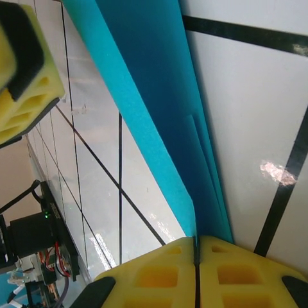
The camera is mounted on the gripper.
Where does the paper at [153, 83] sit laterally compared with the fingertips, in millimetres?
Probably 15 millimetres left.
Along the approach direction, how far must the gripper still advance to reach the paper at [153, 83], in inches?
I'd say 0.7 inches.
